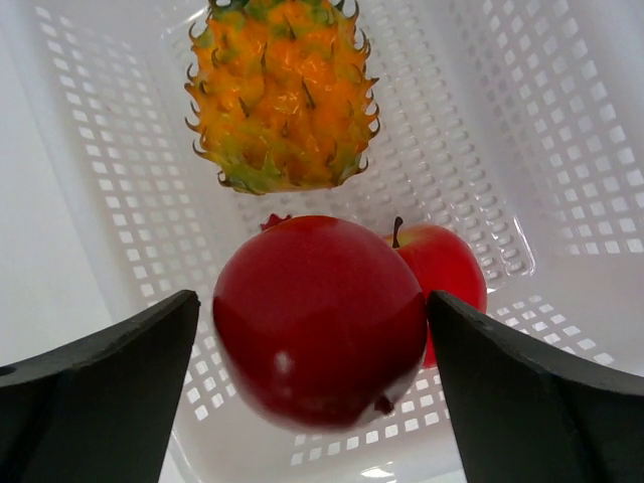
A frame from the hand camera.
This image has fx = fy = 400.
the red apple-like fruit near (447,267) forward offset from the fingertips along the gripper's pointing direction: 4 cm
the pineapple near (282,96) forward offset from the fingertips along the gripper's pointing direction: 9 cm
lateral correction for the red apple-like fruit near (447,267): Right 7 cm
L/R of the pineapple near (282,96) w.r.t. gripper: Left
